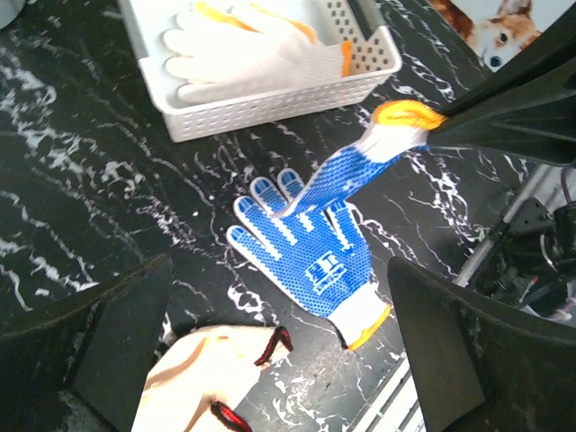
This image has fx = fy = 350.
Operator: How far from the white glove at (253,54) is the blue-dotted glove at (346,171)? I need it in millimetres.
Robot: 280
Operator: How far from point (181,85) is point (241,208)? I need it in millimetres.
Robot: 168
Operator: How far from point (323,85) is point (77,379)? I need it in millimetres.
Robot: 375
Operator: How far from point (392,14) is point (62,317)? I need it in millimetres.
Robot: 643
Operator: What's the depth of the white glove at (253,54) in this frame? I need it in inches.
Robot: 17.8
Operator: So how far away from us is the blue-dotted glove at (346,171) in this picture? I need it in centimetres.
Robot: 25.2
